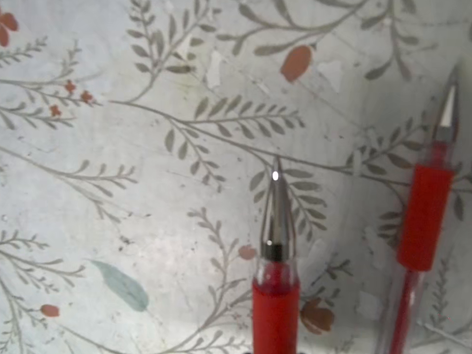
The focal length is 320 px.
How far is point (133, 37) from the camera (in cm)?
10.4
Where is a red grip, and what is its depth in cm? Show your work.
Position in the image: (432, 180)
Edges: (413, 270), (435, 168)
Span in pixels = √((435 - 413)² + (270 - 168)²) = 104 px
Real span ≈ 2.9 cm
Distance = focal length × real span / span in pixels = 320 × 2.9 / 104 = 8.9 cm
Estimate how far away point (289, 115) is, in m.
0.103
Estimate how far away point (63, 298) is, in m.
0.129
